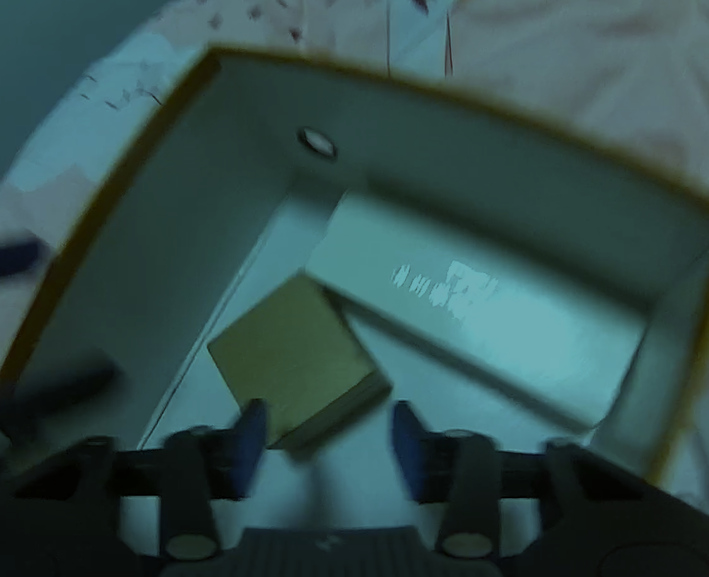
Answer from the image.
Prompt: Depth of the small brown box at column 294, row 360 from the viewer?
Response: 190 millimetres

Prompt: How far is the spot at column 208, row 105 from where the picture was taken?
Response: 191 millimetres

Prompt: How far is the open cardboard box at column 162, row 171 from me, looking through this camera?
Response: 186 millimetres

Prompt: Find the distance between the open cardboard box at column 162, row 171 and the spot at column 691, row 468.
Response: 264 millimetres

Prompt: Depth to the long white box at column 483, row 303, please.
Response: 198 millimetres

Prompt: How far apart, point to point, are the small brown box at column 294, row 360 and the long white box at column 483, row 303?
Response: 84 millimetres

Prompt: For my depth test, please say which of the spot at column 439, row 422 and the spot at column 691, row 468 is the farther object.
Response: the spot at column 439, row 422

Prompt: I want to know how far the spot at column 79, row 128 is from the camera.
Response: 263 millimetres

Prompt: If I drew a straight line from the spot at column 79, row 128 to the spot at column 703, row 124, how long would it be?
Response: 384 millimetres

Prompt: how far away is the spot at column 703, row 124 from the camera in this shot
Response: 192 millimetres

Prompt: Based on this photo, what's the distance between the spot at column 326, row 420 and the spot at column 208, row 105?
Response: 148 millimetres

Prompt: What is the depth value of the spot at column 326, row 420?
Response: 193 millimetres

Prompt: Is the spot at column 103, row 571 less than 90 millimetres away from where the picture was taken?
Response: yes

